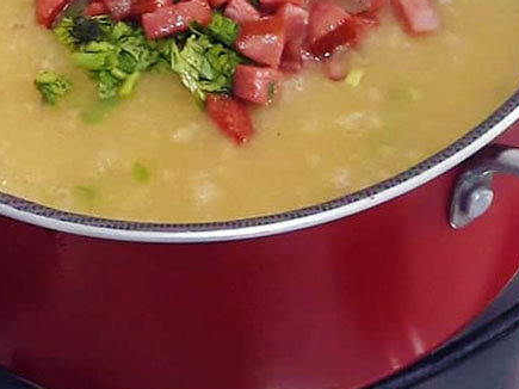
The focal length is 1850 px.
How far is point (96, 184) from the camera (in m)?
0.538
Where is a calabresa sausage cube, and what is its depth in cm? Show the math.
Position in the image: (175, 18)
Edges: (143, 28), (210, 7)
Apparent size = sqrt((210 - 143)**2 + (28 - 7)**2) = 70 px
Real size ~ 2.1 cm
Depth = focal length * real size / apparent size = 1850 * 2.1 / 70 = 55.5 cm
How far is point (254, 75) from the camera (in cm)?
54.8
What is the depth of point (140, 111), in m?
0.557
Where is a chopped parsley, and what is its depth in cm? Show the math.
Position in the image: (144, 55)
Edges: (59, 38), (240, 62)
Apparent size = sqrt((240 - 59)**2 + (62 - 38)**2) = 183 px
Real size ~ 5.6 cm
Depth = focal length * real size / apparent size = 1850 * 5.6 / 183 = 56.6 cm
